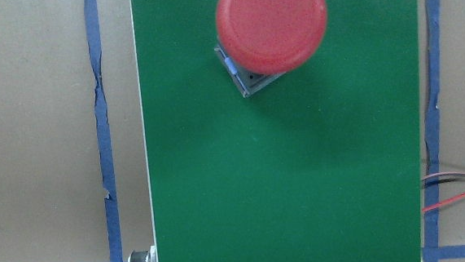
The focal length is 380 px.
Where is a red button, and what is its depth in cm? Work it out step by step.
Position in the image: (271, 22)
Edges: (217, 27), (325, 27)
Apparent span = 325 - 217 = 108 px
True span ≈ 4.0 cm
Depth = focal length · true span / apparent span = 380 · 4.0 / 108 = 14.1 cm
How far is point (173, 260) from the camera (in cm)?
21.9
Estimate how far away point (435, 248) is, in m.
0.280
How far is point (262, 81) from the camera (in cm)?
19.9
